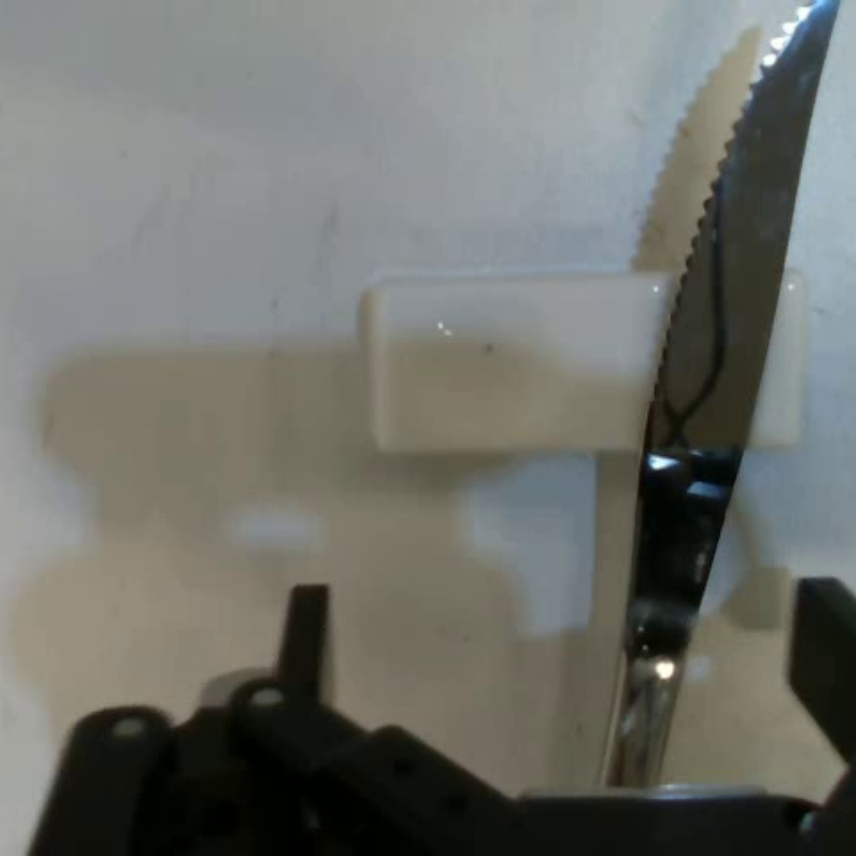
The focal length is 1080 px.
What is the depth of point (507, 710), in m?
0.216
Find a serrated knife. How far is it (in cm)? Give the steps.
Location: (716, 355)
Opposite edges: (655, 376), (756, 399)
Span in the image = √((756 − 655)² + (399 − 376)²) = 104 px
Real span ≈ 1.7 cm
Depth = focal length × real span / span in the image = 1080 × 1.7 / 104 = 17.7 cm
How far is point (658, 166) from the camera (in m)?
0.202
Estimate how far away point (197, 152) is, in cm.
21.1
